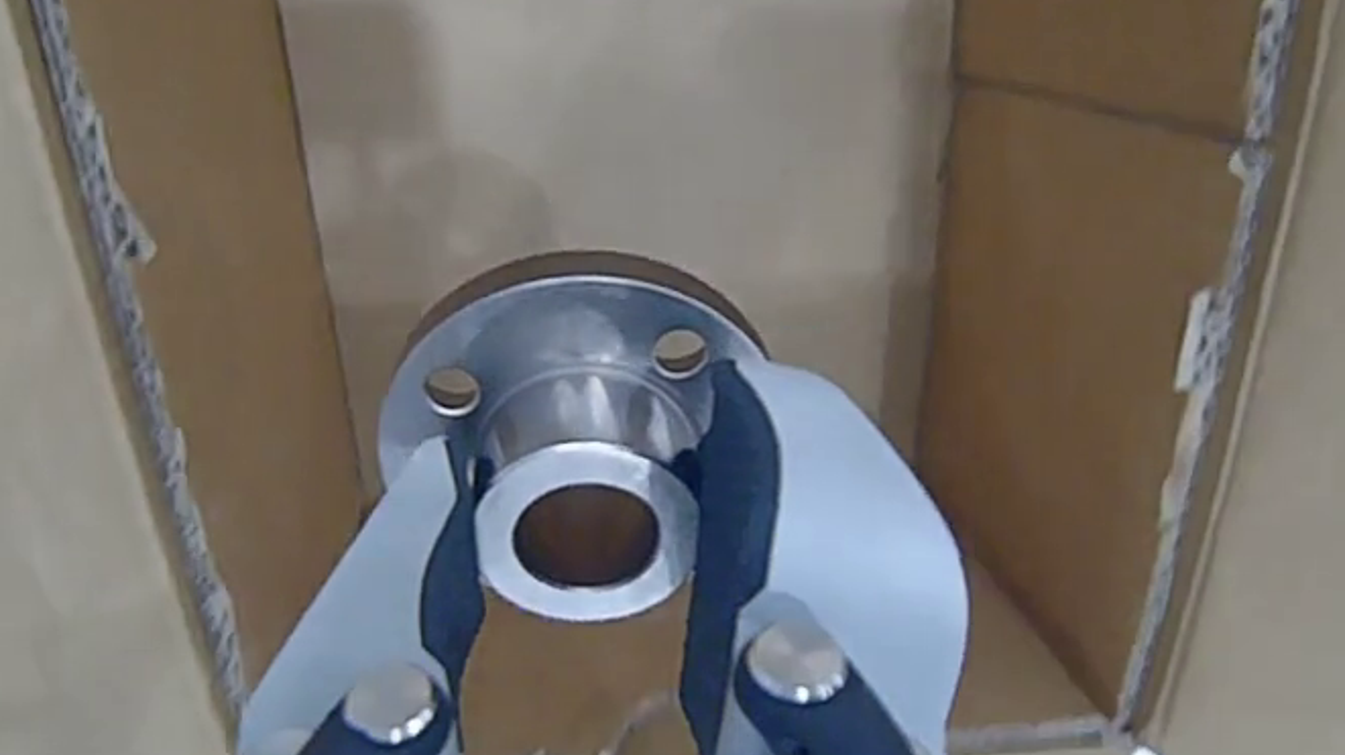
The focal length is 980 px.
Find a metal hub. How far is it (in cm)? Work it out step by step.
Pixel: (572, 369)
Endpoints: (501, 595), (613, 255)
Span in pixels = √((613 - 501)² + (595 - 255)²) = 358 px
Real span ≈ 4.8 cm
Depth = focal length · real span / span in pixels = 980 · 4.8 / 358 = 13.1 cm
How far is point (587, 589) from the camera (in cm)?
13.5
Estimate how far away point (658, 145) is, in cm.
32.4
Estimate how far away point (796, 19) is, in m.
0.31
